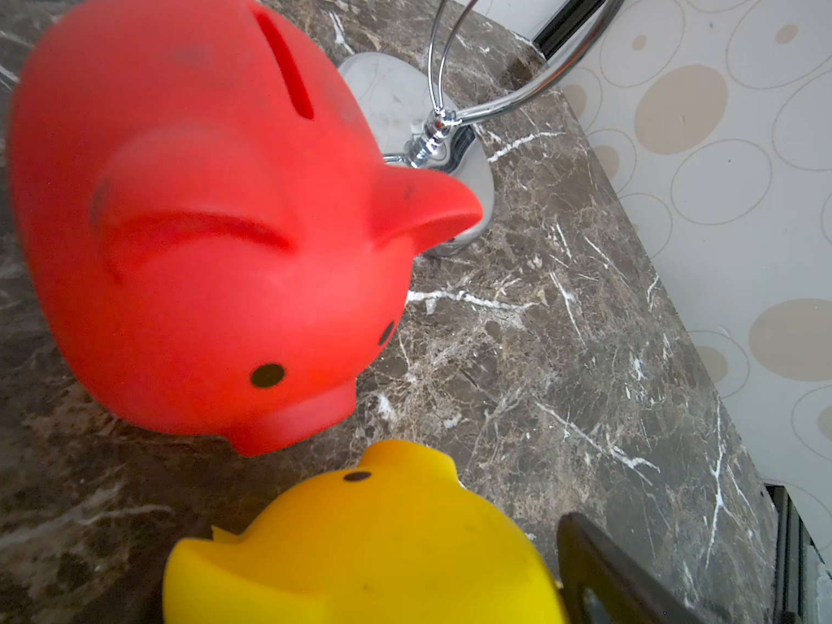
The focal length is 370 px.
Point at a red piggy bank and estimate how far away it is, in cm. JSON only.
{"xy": [187, 285], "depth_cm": 6.7}
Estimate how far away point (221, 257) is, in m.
0.066
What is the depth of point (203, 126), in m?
0.064
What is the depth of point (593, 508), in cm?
26.1
